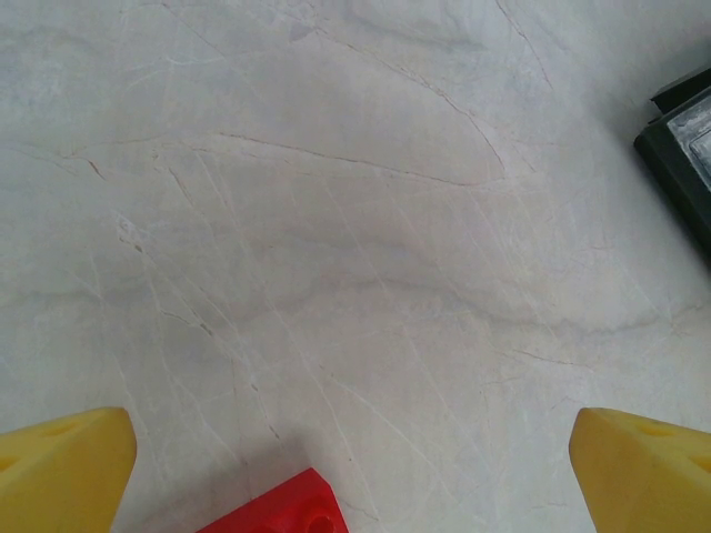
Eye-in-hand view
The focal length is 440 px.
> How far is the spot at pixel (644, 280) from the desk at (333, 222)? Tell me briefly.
Looks like 16.0 centimetres.
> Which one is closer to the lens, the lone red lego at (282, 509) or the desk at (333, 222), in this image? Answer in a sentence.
It's the lone red lego.
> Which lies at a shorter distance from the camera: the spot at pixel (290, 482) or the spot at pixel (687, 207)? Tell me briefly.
Going with the spot at pixel (290, 482).
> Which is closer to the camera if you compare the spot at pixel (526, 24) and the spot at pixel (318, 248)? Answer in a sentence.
The spot at pixel (318, 248) sits closer.
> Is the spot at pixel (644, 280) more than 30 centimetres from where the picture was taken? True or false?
false
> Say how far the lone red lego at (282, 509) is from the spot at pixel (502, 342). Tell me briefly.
About 10.4 centimetres.
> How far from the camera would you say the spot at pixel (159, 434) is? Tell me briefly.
12.7 centimetres from the camera.
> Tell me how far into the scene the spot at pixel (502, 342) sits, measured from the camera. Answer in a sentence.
It's about 17.5 centimetres away.
